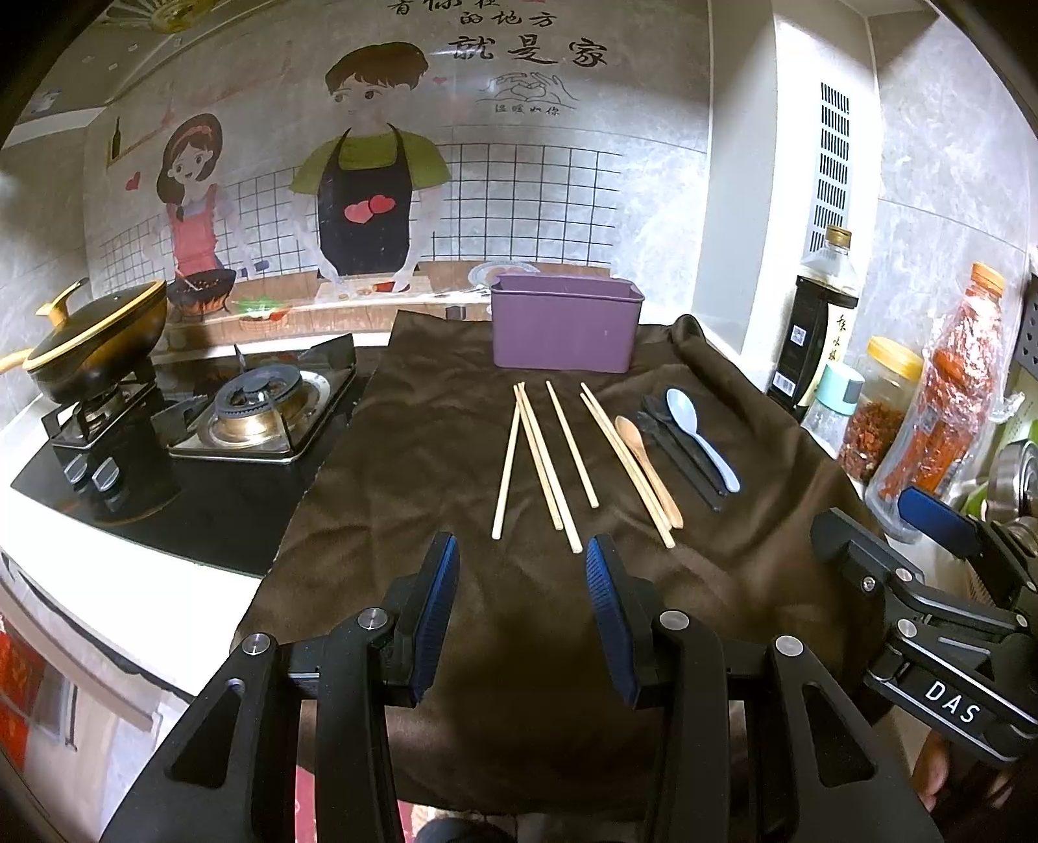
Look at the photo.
Query: Turning the photo upside down by spinning it 180 degrees, on which side would the blue spoon located at (679, 402) appear, right or left?
A: left B: right
Result: A
Query: To slide the blue spoon located at (679, 402) away from the centre of the photo, which side of it should you push on, right or left?
A: right B: left
Result: B
